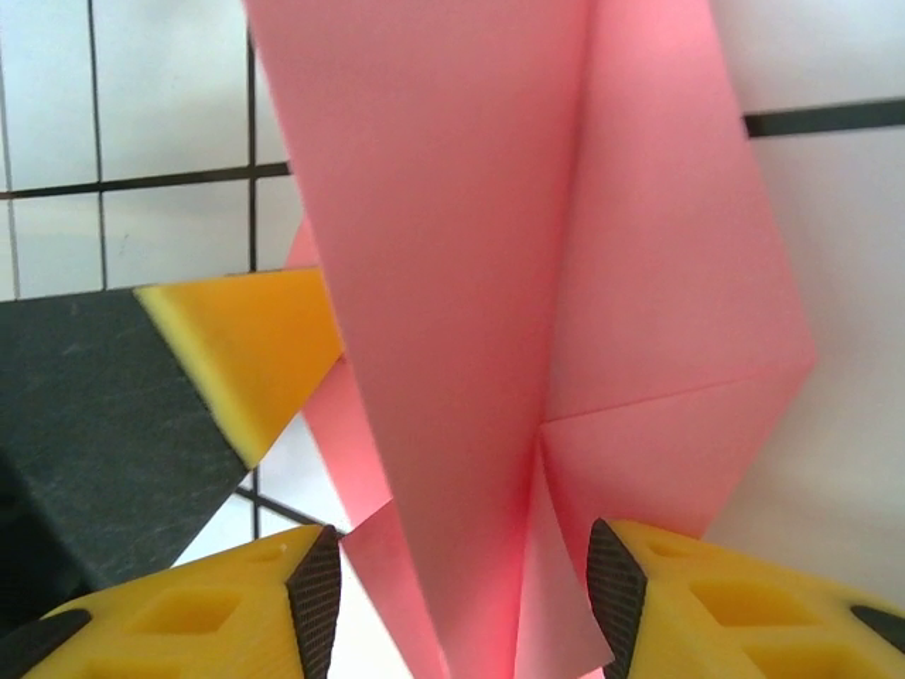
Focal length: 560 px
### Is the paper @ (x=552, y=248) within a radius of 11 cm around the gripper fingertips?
yes

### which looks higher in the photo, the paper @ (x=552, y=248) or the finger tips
the paper @ (x=552, y=248)

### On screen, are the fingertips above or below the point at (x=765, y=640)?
above

